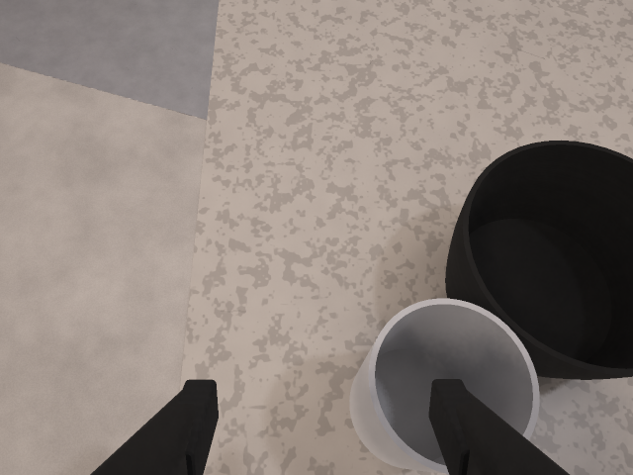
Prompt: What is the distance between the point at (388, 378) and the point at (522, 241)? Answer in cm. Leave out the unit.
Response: 12.9

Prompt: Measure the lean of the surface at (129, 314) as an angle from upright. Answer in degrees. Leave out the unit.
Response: 90

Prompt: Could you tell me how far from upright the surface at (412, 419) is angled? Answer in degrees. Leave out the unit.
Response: 90

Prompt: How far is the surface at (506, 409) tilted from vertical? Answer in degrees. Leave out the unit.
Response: 0

